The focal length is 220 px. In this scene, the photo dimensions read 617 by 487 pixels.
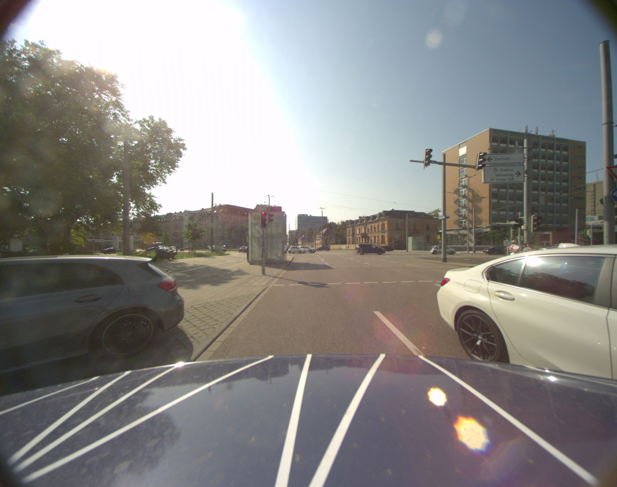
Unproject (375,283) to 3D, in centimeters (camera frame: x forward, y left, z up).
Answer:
(872, -267, -152)

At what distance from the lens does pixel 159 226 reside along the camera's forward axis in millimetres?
21058

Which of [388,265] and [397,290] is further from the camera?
[388,265]

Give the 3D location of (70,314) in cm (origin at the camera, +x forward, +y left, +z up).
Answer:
(261, 289, -83)

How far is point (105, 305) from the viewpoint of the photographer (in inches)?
111

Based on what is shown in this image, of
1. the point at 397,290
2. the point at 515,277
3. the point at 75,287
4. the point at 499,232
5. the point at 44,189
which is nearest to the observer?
the point at 75,287

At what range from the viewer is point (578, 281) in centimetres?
185

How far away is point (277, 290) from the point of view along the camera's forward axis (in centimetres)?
790

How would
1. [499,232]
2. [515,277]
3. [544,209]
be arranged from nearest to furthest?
[515,277]
[499,232]
[544,209]

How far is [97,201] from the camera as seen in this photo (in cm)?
1795

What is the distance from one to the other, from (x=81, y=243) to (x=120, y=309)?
46733 millimetres

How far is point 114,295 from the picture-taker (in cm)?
299

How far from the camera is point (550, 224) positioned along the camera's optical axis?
7431cm

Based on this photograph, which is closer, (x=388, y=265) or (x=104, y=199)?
(x=388, y=265)

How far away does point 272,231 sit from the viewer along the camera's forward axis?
17218 millimetres

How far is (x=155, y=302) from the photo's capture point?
10.6 feet

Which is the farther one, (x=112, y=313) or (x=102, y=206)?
(x=102, y=206)

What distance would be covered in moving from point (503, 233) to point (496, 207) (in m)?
10.2

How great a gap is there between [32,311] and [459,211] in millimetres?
95394

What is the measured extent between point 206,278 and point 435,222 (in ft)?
275

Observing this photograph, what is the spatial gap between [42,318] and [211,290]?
230 inches

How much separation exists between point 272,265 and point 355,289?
9.70 metres

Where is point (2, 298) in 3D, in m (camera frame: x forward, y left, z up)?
(2.39, 3.39, -0.58)
